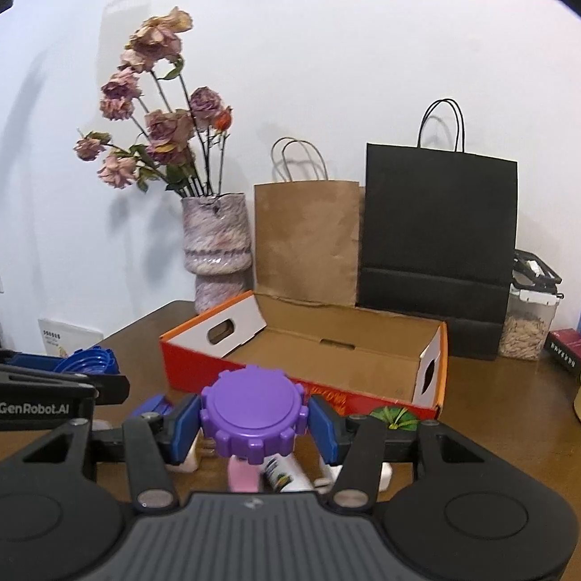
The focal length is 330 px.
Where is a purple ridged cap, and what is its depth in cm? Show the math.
Position in the image: (254, 412)
Edges: (202, 426), (302, 404)
Size in the image = √((302 - 202)² + (426 - 404)²) = 102 px
Physical size ≈ 4.1 cm
Depth = focal length · physical size / size in the image = 330 · 4.1 / 102 = 13.3 cm
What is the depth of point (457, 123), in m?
0.426
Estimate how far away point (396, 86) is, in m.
0.442
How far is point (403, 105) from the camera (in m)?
0.452
